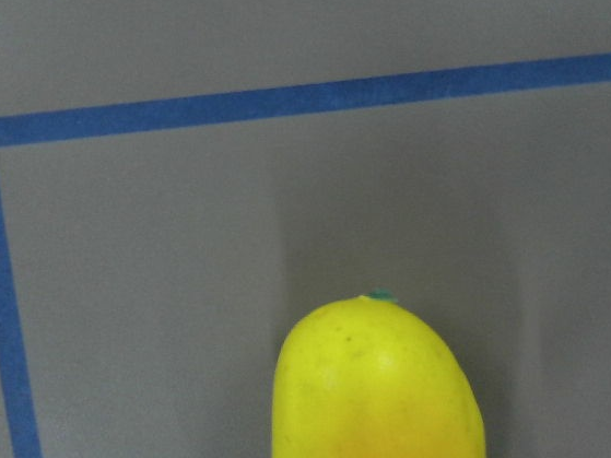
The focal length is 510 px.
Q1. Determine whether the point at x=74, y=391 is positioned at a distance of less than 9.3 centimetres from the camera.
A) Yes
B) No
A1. B

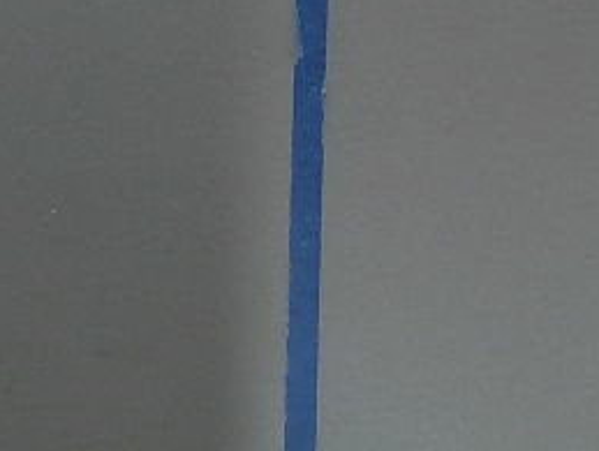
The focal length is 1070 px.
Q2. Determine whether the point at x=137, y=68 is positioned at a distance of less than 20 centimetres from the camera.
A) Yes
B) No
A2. B

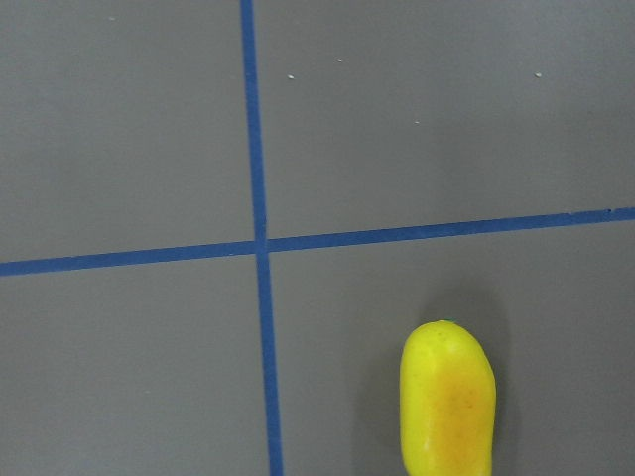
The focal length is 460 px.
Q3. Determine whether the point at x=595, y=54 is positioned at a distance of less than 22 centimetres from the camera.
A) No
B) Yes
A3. A

